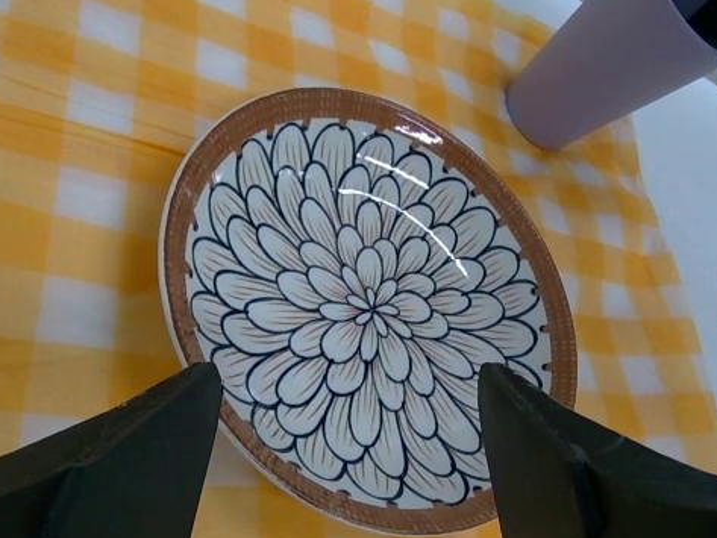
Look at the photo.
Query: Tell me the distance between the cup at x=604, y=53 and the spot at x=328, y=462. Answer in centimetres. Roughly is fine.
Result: roughly 28 centimetres
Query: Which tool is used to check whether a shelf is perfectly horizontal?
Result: A spirit level
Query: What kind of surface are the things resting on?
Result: A checked tablecloth
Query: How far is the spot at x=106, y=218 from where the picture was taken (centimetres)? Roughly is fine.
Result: roughly 23 centimetres
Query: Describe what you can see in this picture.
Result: A round plate with a dark-outlined petal pattern and a brown rim lies on a yellow and white checked cloth. A pale purple-grey cup is at the upper right, partly out of view. Two dark gripper fingers reach in from the bottom corners.
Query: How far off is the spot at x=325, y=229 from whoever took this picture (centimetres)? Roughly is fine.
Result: roughly 28 centimetres
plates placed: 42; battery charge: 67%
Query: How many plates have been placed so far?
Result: So far, 42 plates have been placed.
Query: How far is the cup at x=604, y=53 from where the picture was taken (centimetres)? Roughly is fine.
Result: roughly 35 centimetres
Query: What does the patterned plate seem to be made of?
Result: It looks like glazed ceramic.
